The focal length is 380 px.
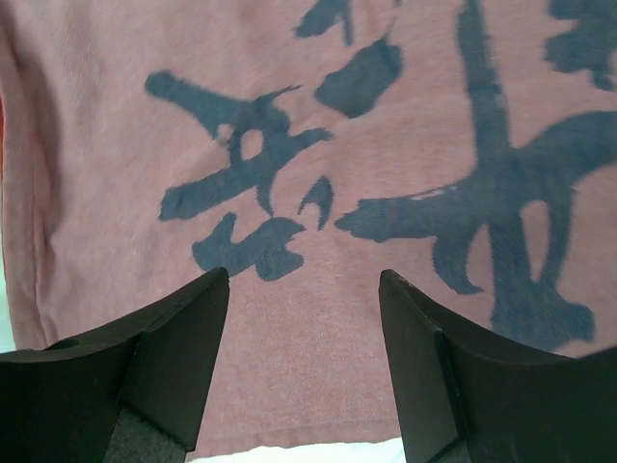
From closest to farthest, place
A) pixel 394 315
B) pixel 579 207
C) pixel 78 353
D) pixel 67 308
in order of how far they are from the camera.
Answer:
pixel 78 353
pixel 394 315
pixel 579 207
pixel 67 308

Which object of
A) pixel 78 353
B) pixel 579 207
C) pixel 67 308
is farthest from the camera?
pixel 67 308

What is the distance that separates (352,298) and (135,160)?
221 mm

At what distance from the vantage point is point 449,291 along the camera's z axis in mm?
298

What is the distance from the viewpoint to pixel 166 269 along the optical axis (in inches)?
13.08

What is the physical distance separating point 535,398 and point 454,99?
0.907 feet

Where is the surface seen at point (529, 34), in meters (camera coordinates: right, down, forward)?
(0.154, -0.141, 0.271)

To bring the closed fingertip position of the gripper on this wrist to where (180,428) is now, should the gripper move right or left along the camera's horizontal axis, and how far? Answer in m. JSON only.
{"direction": "left", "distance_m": 0.030}

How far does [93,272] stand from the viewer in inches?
13.52

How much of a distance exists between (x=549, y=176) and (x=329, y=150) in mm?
167

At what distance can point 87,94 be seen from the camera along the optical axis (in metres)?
0.33

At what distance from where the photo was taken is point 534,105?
277 millimetres

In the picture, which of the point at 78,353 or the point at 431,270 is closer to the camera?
the point at 78,353

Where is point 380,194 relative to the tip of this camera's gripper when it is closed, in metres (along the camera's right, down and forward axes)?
(0.056, -0.046, 0.151)

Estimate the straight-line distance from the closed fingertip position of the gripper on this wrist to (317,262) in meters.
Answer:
0.16

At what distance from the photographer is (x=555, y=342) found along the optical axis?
290 millimetres

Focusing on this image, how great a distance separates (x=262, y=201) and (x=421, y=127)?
0.456ft

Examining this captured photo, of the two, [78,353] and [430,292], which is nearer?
[78,353]

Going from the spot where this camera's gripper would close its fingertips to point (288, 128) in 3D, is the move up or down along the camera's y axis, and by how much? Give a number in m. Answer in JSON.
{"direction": "up", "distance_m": 0.100}

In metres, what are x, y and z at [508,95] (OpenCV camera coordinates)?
(0.142, -0.098, 0.278)

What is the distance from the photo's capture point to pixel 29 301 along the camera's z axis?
35.5 cm

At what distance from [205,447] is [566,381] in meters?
0.37

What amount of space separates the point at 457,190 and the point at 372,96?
98 millimetres

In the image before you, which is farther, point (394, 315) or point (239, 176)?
point (239, 176)

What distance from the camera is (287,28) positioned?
0.30 metres

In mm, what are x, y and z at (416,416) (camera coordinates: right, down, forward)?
(25, 46, 93)

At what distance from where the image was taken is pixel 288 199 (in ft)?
1.02
